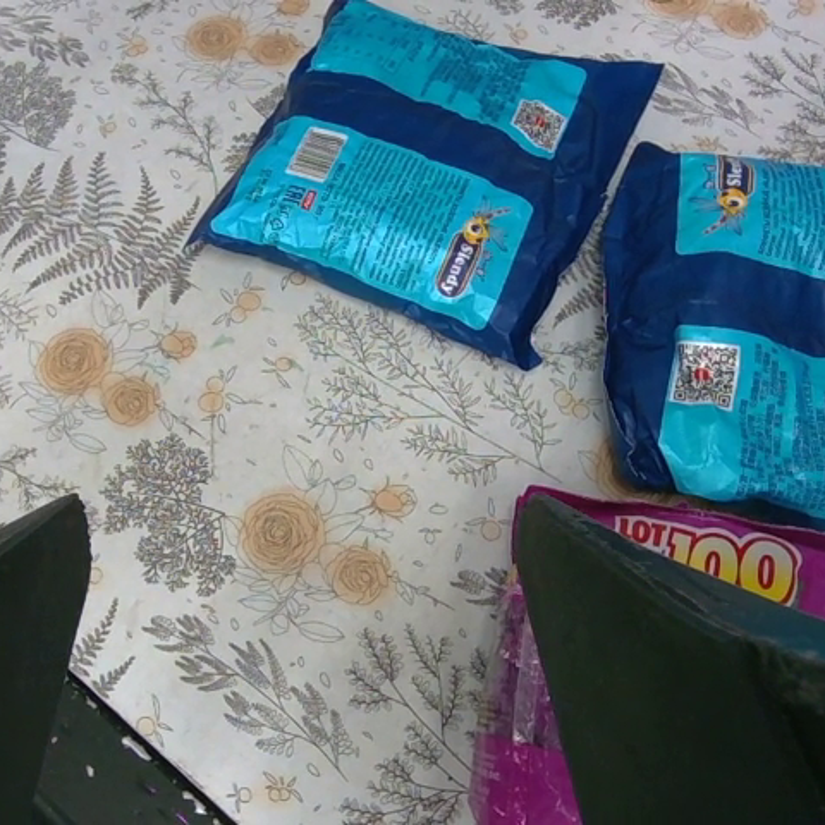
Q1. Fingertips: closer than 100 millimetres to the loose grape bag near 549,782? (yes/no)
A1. No

